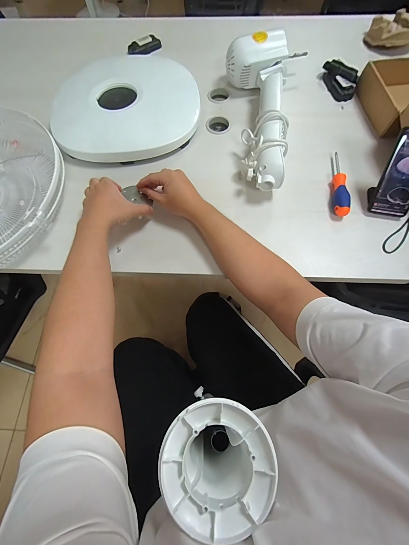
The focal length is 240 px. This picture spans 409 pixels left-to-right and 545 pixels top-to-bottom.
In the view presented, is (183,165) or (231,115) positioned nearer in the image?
(183,165)

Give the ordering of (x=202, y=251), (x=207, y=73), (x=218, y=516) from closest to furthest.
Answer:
(x=218, y=516) < (x=202, y=251) < (x=207, y=73)

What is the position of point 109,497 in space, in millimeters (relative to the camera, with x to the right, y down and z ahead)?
(-81, 193, 201)

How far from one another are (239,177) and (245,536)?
58.7 cm

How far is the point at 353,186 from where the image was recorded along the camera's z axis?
0.549m

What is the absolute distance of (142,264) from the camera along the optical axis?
19.91 inches

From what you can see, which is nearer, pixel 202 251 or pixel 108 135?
pixel 202 251

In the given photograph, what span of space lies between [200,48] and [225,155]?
466mm

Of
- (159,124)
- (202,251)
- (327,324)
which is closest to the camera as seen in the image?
(327,324)

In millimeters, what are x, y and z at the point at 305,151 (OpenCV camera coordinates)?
(266, -319, 620)

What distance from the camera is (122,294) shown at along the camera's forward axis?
1213 mm

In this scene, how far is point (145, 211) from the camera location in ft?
1.583

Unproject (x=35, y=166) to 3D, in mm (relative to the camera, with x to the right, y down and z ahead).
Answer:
(-413, -258, 573)

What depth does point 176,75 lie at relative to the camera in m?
0.645

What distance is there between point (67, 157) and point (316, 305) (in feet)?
2.156

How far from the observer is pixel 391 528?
163 millimetres

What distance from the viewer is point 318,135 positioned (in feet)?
2.083

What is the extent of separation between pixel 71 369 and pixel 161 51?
0.989 m

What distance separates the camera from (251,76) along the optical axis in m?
0.634

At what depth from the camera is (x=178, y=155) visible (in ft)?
1.988

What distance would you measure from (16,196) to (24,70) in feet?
2.098

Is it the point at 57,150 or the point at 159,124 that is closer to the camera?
the point at 57,150

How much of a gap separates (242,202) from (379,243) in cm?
30.3
